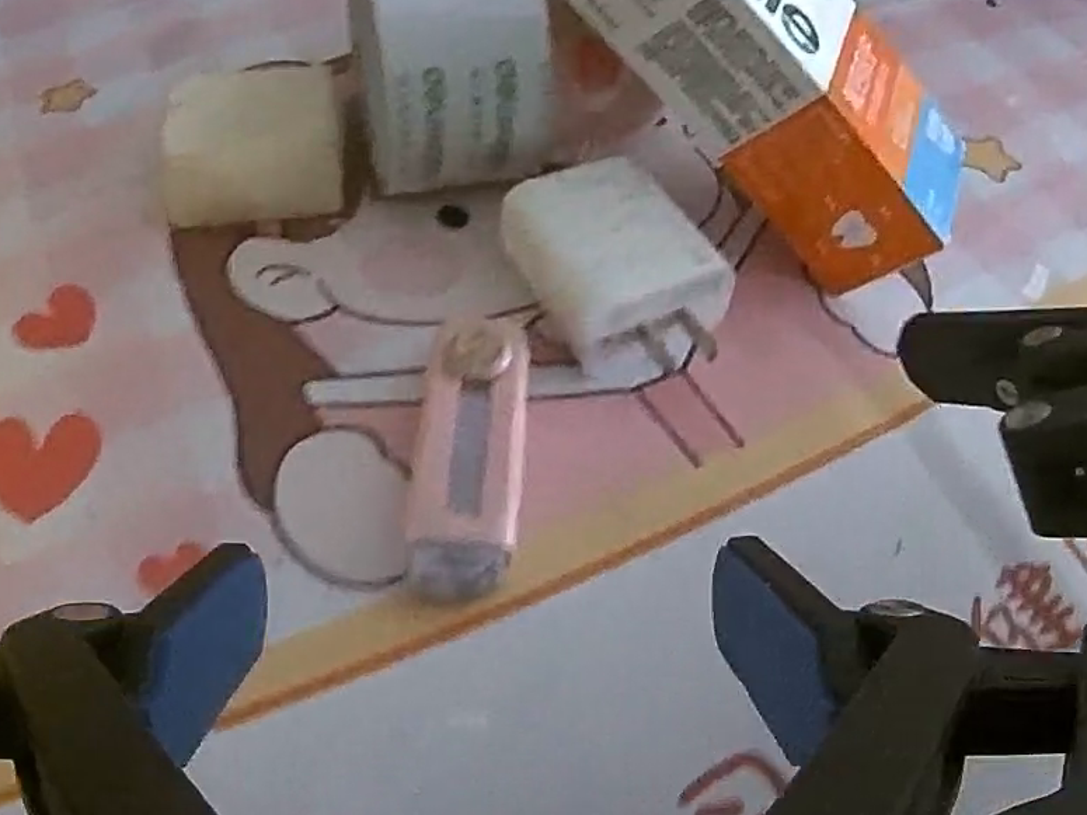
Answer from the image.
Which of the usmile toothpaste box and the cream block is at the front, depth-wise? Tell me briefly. Closer: the usmile toothpaste box
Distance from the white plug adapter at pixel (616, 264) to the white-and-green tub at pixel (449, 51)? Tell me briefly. 69 mm or so.
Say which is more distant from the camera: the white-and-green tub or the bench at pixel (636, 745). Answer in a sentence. The more distant is the white-and-green tub.
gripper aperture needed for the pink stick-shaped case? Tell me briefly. Something like 26 mm.
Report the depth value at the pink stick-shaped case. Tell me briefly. About 231 mm.
